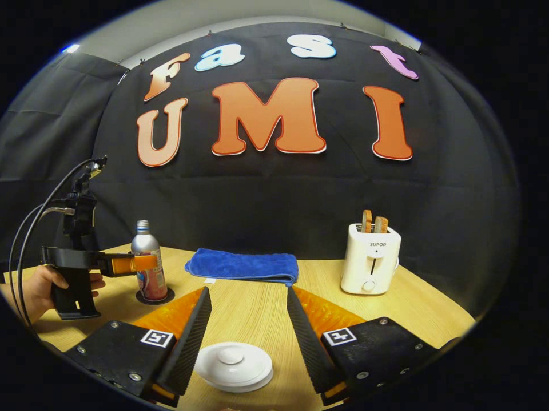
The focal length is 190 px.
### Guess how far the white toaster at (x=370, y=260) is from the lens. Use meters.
0.328m

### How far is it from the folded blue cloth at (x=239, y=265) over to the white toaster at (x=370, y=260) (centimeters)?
35.4cm

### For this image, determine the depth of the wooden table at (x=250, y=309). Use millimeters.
314mm

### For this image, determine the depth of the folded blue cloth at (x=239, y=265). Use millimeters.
494mm

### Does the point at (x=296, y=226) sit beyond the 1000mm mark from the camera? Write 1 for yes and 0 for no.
0

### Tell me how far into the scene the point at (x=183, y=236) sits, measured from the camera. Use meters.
0.634m

